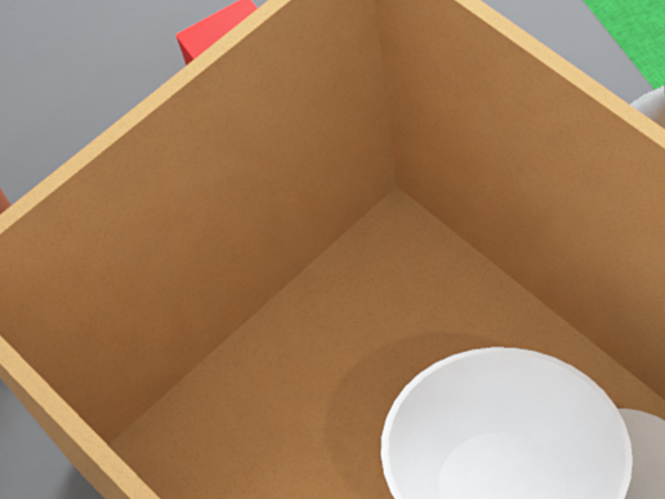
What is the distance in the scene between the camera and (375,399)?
0.722 meters

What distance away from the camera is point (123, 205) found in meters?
0.594

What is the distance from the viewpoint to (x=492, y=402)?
2.100 ft

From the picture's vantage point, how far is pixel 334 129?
2.269ft

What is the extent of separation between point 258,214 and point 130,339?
0.094m

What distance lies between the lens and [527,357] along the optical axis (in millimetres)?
629

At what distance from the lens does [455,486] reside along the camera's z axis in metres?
0.621

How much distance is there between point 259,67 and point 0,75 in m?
0.325

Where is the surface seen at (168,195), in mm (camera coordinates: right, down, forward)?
(-78, -26, 615)

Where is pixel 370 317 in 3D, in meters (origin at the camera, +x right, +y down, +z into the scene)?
(0.022, 0.040, 0.748)

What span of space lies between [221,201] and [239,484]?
0.531 ft

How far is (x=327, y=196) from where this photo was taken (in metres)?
0.734

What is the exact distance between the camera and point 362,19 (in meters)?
0.644

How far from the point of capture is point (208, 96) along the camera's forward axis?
0.589 metres

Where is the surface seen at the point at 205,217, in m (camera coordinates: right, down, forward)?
(-0.064, -0.016, 0.652)
